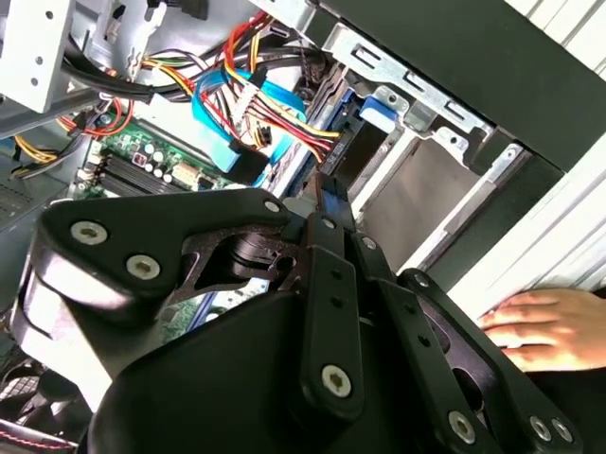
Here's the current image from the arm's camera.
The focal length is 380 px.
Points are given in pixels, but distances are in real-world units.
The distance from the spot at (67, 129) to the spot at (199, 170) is 105 mm.
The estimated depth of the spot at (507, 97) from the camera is 152 mm.
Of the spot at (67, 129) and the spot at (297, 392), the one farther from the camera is the spot at (67, 129).
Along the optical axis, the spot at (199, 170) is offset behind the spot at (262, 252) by 225 mm.
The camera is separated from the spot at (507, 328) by 394 mm.
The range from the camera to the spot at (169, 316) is 422 mm.
